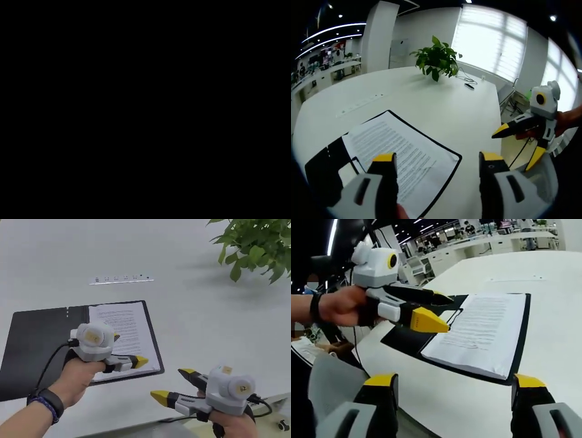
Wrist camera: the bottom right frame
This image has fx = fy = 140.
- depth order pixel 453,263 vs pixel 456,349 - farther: pixel 453,263
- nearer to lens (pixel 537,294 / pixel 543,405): pixel 543,405
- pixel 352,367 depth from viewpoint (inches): 15.3
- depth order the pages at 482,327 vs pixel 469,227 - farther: pixel 469,227
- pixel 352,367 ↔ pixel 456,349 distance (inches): 14.1
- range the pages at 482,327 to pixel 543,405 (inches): 10.7
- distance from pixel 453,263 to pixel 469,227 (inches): 130.6
